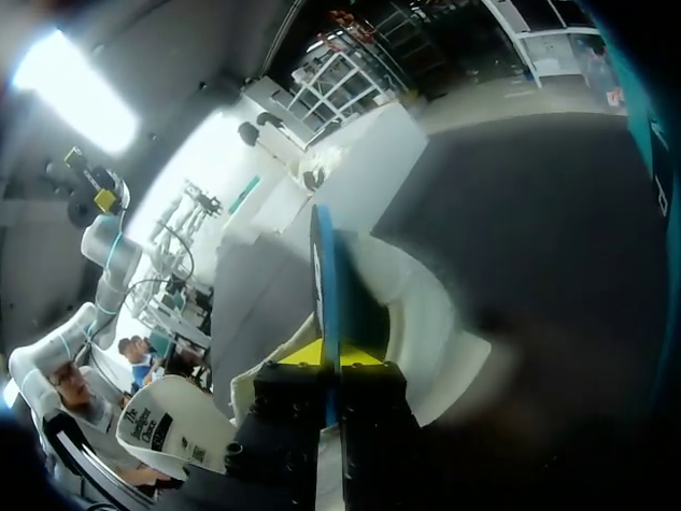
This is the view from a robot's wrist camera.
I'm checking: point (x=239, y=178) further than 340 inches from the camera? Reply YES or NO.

NO

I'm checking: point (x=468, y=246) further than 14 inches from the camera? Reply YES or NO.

NO

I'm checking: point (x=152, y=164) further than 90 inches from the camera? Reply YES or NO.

YES

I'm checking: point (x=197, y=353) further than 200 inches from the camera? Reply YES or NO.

NO

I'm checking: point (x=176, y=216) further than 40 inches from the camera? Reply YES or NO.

YES

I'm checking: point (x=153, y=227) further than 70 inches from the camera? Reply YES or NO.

NO

